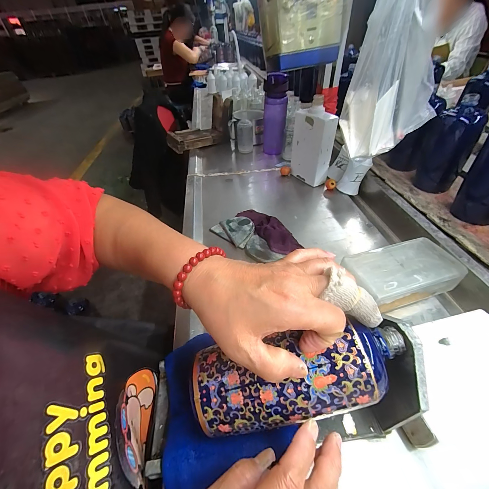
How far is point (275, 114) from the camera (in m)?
0.760
